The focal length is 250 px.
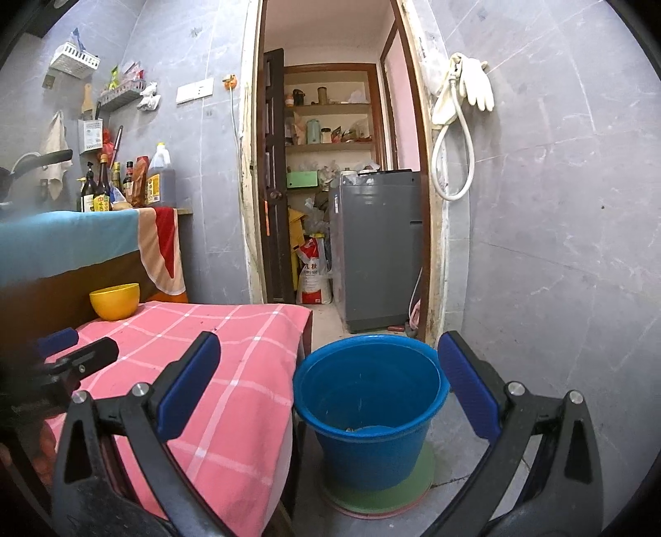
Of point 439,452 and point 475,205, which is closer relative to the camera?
point 439,452

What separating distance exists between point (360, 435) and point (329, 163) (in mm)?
2087

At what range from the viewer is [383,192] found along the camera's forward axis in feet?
3.963

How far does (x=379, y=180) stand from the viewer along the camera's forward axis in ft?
3.923

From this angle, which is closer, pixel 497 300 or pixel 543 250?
pixel 543 250

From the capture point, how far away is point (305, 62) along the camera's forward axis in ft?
5.752

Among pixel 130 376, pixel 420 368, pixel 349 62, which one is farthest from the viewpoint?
pixel 349 62

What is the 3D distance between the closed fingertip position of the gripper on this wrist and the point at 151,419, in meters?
0.095

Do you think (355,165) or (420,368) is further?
(355,165)

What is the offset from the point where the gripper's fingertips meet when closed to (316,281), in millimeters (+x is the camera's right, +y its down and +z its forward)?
(-73, 100, 1678)

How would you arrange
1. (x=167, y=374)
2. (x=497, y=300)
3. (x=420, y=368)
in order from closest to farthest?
(x=167, y=374) → (x=420, y=368) → (x=497, y=300)

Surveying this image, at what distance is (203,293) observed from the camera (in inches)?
35.73

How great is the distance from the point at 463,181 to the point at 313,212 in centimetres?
116.7

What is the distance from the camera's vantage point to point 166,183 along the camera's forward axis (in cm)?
67.9

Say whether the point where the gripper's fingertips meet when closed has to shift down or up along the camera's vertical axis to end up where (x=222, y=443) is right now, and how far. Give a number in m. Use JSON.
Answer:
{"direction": "down", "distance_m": 0.136}

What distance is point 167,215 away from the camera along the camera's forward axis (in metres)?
0.669

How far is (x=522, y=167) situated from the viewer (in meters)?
0.503

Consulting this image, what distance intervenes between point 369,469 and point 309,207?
5.503 ft

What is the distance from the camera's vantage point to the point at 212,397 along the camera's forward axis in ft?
0.755

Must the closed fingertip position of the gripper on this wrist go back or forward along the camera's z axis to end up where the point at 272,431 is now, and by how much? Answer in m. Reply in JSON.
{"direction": "forward", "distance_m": 0.092}

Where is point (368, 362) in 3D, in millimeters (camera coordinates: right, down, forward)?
(90, 215, 508)

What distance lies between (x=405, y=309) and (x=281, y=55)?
6.481 ft

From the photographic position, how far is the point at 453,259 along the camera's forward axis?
885mm

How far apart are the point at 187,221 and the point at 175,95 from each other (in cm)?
55.3

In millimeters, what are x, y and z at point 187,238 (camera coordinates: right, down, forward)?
(-530, -91, 863)

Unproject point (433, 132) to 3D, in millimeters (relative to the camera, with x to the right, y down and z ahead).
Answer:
(404, -487, 799)

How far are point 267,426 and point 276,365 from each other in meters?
0.091
